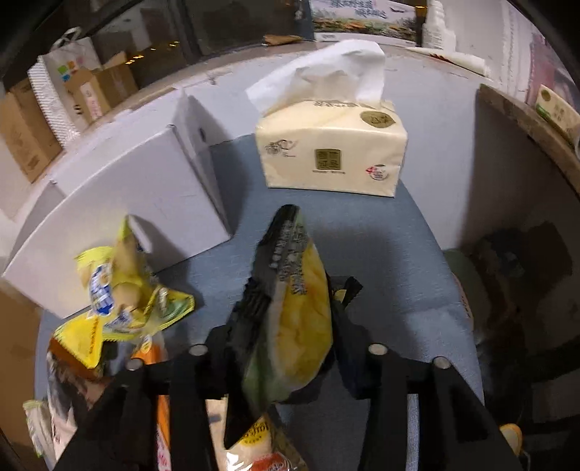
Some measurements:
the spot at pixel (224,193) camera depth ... 0.24 metres.
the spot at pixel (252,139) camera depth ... 0.31 metres.
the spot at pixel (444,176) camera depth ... 0.39 metres.
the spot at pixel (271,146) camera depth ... 0.18 metres.
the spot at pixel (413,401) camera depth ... 0.10 metres.
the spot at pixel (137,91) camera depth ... 0.52 metres.
